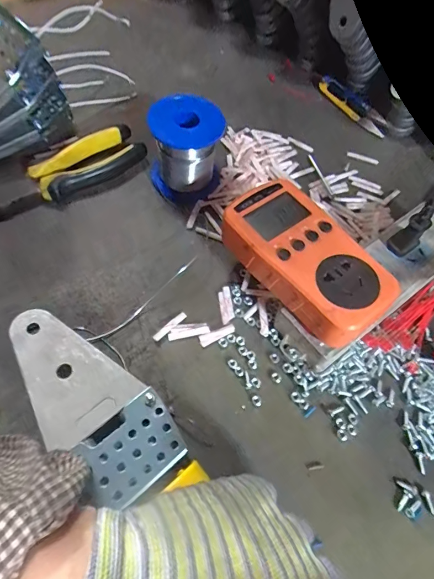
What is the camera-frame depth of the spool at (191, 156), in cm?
33.7
